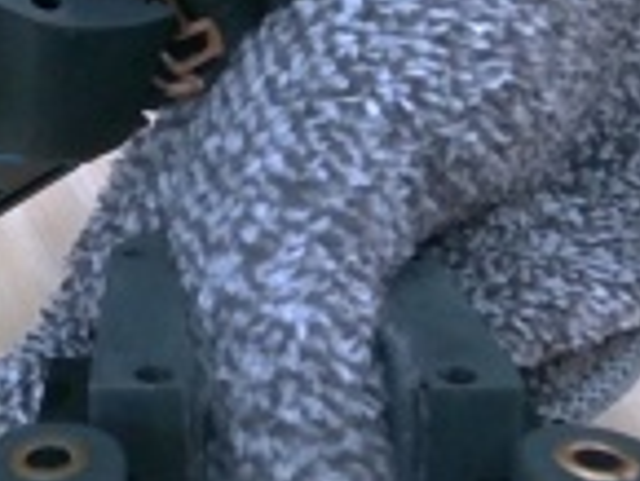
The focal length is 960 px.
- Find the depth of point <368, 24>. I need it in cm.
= 9
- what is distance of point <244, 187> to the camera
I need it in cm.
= 9
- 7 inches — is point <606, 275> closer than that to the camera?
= yes
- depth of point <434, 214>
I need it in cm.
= 10
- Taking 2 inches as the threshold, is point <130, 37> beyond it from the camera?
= yes
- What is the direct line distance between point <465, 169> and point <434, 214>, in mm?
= 5
